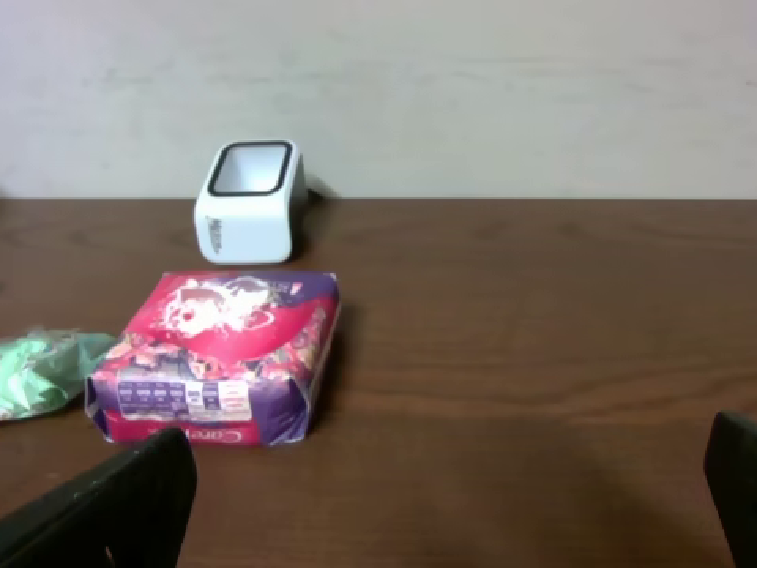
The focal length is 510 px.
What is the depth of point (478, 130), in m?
0.559
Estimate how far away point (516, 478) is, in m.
0.277
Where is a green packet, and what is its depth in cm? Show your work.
Pixel: (10, 379)
Endpoints: (19, 338), (32, 416)
Size in pixels = √((32 - 19)² + (416 - 338)²) = 79 px
Physical size ≈ 5.0 cm
Distance from the camera = focal length · physical size / size in pixels = 510 · 5.0 / 79 = 32.3 cm
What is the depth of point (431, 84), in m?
0.538
